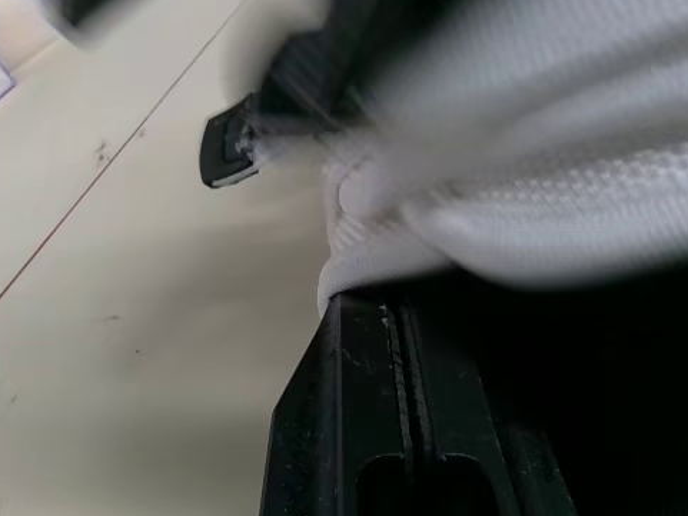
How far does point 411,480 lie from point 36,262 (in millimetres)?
198

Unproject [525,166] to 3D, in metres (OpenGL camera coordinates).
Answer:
(0.019, 0.009, -0.058)

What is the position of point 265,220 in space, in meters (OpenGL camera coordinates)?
(-0.023, 0.011, -0.167)

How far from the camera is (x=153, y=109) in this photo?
10.57 inches

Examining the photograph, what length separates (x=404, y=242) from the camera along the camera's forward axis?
0.223ft

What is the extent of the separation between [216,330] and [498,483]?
10.1cm

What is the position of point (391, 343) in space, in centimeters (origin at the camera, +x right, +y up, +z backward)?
(0.5, -1.0, -6.6)

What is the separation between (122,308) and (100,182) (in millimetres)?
90

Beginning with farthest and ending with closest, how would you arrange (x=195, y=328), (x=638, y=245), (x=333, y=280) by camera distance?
1. (x=195, y=328)
2. (x=333, y=280)
3. (x=638, y=245)

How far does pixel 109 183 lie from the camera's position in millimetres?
231

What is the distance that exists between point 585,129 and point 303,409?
4.1 cm

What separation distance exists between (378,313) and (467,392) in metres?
0.015

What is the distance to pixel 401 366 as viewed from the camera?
0.064 metres

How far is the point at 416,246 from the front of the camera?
0.220 ft

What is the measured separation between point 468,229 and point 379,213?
0.043ft

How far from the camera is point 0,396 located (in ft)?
0.541

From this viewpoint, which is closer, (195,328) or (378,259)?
(378,259)

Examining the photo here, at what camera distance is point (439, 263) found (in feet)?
0.218

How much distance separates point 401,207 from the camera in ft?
0.224

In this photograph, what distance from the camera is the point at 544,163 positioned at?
5.8 centimetres

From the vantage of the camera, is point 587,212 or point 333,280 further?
point 333,280

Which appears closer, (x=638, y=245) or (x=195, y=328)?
(x=638, y=245)

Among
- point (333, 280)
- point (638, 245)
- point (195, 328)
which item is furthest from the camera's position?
point (195, 328)
